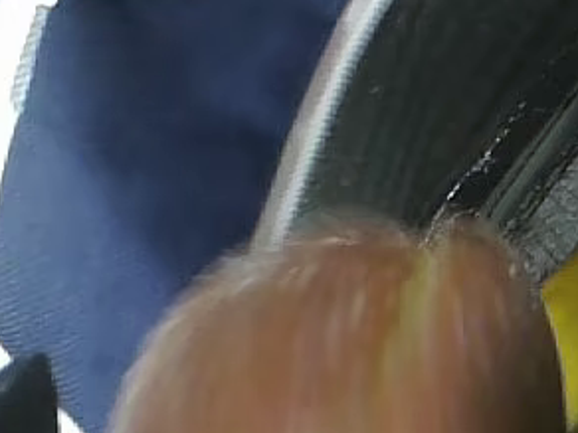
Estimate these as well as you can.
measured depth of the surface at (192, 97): 195 millimeters.
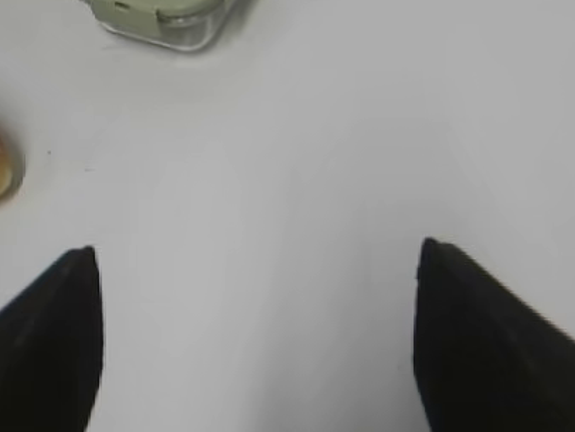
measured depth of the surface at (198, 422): 335 millimeters.
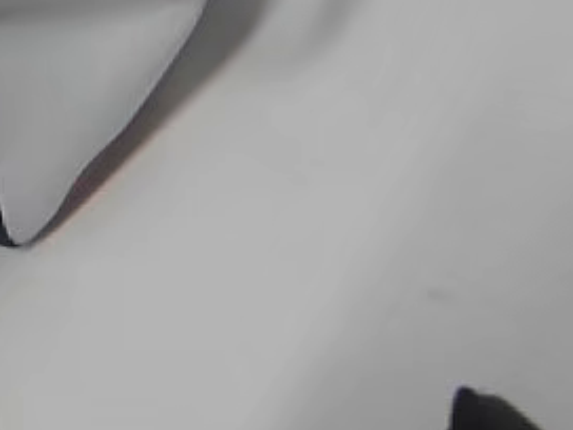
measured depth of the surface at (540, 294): 351 millimeters.
